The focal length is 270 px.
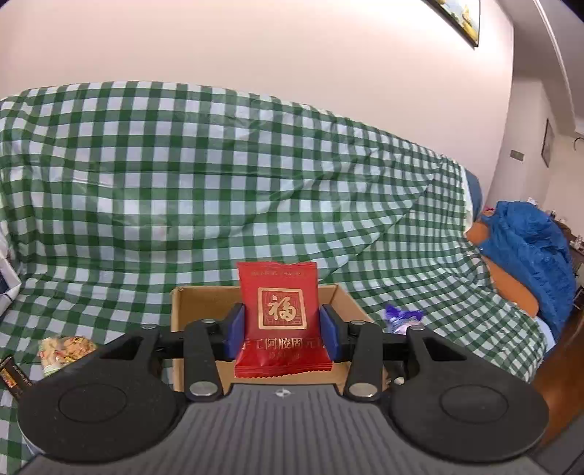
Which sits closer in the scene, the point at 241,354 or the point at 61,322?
the point at 241,354

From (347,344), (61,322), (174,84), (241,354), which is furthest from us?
(174,84)

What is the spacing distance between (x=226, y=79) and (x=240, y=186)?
31.0 cm

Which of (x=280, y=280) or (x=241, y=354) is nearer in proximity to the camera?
(x=241, y=354)

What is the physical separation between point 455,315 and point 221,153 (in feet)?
2.584

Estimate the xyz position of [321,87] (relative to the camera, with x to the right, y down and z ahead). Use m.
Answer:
(0.112, -0.490, 0.744)

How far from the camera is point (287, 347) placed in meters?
0.142

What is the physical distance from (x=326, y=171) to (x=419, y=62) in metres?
0.754

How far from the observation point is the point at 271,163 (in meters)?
0.646

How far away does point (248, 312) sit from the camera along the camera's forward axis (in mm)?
150

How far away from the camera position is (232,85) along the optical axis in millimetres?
636

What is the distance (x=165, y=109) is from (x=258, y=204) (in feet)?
1.047

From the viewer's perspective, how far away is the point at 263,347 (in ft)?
0.463

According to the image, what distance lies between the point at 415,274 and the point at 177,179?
798 millimetres

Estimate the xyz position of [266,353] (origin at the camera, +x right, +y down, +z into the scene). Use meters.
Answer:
(-0.010, 0.060, 0.140)

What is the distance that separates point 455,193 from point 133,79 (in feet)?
4.193

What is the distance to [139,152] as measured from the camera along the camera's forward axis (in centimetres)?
50.6

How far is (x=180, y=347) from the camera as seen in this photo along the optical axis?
0.089 m

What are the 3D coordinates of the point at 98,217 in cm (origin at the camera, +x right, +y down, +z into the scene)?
(-38.3, -5.5, 46.1)

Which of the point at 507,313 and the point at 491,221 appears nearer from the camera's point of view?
the point at 507,313

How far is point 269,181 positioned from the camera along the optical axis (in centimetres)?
65.0

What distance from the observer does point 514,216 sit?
84.4 centimetres

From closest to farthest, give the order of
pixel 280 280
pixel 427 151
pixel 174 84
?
pixel 280 280, pixel 174 84, pixel 427 151
